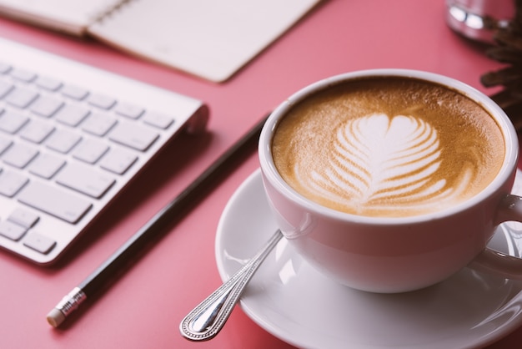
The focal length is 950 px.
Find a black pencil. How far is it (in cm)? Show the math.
Pixel: (148, 231)
Opposite edges: (50, 323), (265, 119)
Size in pixels = sqrt((265 - 50)^2 + (323 - 119)^2) = 296 px
Real size: about 13.0 cm
Distance from the camera = focal length * real size / size in pixels = 950 * 13.0 / 296 = 41.7 cm
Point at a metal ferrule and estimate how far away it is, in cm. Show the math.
Pixel: (71, 301)
Opposite edges: (60, 311), (82, 291)
Size in pixels = sqrt((82 - 60)^2 + (311 - 291)^2) = 30 px
Real size: about 1.2 cm
Distance from the camera = focal length * real size / size in pixels = 950 * 1.2 / 30 = 38.0 cm
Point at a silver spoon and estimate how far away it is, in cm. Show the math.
Pixel: (223, 299)
Opposite edges: (188, 339), (281, 233)
Size in pixels = sqrt((281 - 188)^2 + (339 - 233)^2) = 141 px
Real size: about 5.4 cm
Distance from the camera = focal length * real size / size in pixels = 950 * 5.4 / 141 = 36.4 cm
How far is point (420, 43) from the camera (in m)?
0.54
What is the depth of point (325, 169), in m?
0.37
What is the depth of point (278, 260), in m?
0.40
